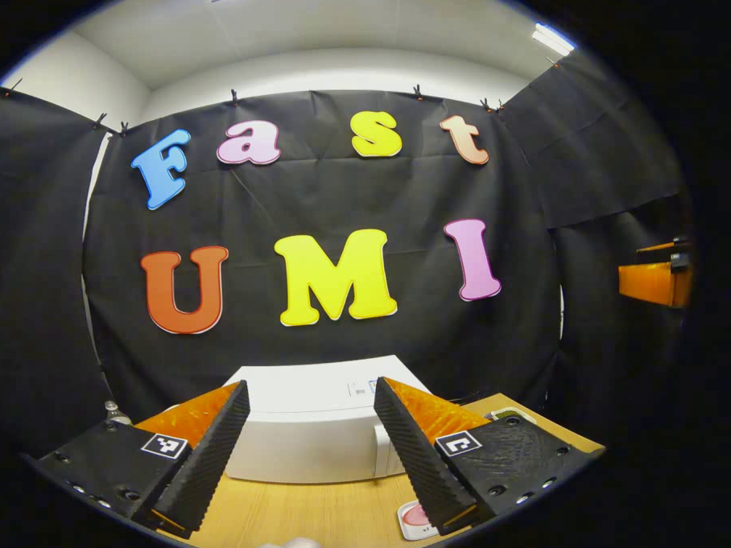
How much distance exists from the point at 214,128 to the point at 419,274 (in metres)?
0.909

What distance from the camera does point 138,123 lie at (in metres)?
0.622

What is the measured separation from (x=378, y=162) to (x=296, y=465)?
927mm

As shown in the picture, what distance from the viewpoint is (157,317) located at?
556mm

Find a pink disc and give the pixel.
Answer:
(413, 517)

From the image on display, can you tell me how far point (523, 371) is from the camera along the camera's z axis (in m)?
0.746

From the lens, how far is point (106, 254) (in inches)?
19.57

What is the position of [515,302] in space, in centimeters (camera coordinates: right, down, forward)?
(52.5, 11.0, 77.7)

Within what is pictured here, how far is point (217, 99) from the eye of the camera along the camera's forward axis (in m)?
0.719

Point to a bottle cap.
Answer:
(109, 406)

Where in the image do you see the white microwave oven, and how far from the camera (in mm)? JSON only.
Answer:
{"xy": [307, 434], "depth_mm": 307}

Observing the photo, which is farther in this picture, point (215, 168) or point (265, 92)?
point (265, 92)

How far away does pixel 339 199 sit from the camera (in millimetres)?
749

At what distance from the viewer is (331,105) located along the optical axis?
76.4 centimetres

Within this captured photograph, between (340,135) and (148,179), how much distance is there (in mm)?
689

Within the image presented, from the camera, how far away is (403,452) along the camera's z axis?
0.282ft

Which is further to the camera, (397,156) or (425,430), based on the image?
(397,156)

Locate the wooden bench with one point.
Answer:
(319, 514)

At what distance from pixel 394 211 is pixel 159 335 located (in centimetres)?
83.7

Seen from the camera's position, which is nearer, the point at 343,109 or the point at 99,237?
the point at 99,237

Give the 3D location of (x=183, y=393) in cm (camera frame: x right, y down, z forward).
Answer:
(-52.0, 42.1, 54.9)
